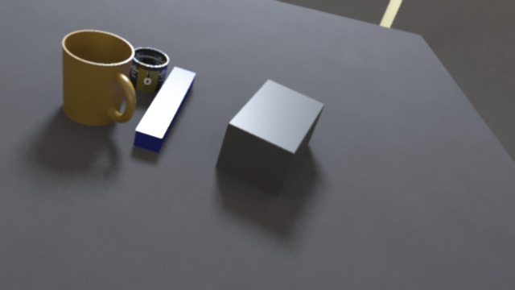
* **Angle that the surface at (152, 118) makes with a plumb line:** 90°
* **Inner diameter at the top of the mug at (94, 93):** 69 mm
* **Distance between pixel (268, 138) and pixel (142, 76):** 195 mm
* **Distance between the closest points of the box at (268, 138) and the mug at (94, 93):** 96 mm
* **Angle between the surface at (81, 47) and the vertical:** 4°
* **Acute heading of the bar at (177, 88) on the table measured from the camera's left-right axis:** 82°
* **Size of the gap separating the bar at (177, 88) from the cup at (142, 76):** 5 mm
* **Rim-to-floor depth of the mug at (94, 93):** 75 mm
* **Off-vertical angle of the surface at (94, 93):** 4°
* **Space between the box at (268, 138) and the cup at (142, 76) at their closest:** 120 mm
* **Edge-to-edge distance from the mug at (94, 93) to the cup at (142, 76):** 37 mm
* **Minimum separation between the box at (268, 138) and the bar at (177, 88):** 63 mm
